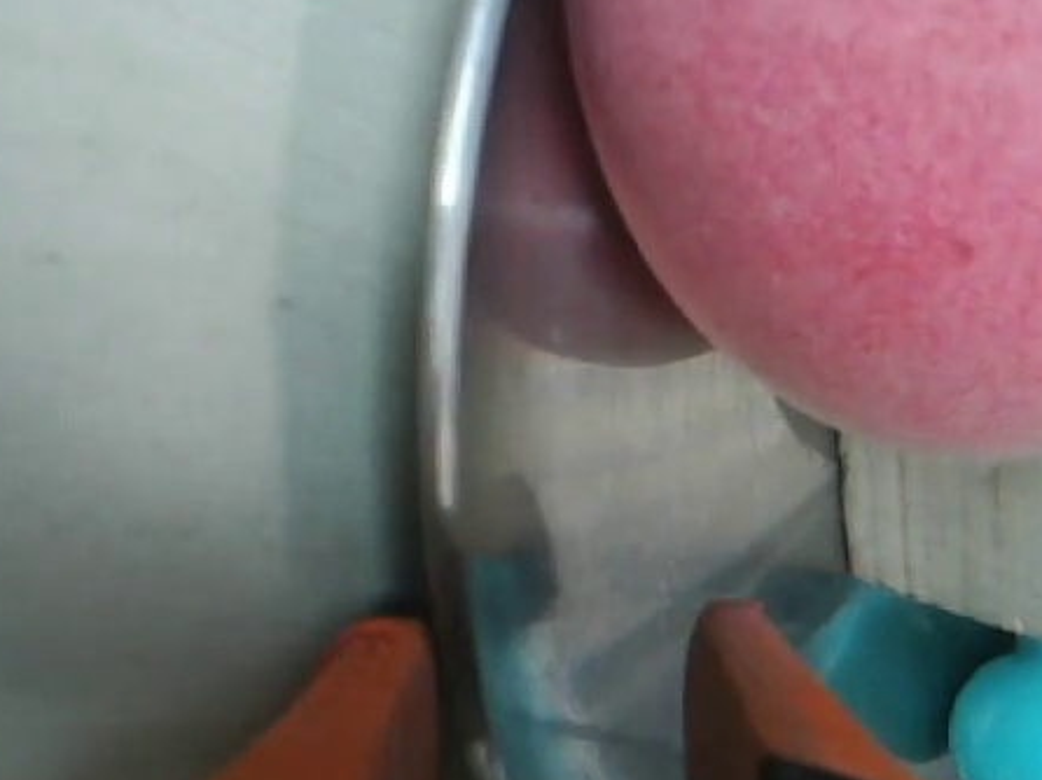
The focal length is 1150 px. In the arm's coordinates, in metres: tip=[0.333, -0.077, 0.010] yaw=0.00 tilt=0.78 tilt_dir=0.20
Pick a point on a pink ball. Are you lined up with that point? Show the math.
Pink ball: pixel (961, 129)
Going straight down, the gripper lands at: (551, 672)
Offset right in the picture ≈ 0.010 m
Offset up in the picture ≈ 0.057 m
Picture right, in the arm's axes = (cos(yaw), sin(yaw)) = (cos(0.00), sin(0.00)) = (1.000, 0.000)
Picture up, in the arm's axes = (-sin(yaw), cos(yaw)) = (0.000, 1.000)
Move = offset right × picture right + offset up × picture up = 0.010 × (1.000, 0.000) + 0.057 × (0.000, 1.000) = (0.010, 0.057) m
Target = tip + move = (0.333, -0.077) + (0.010, 0.057) = (0.343, -0.020) m
Length of the move = √(0.010² + 0.057²) = 0.058 m
Lined up (within 0.02 m)? 0.058 ≥ 0.02, so no
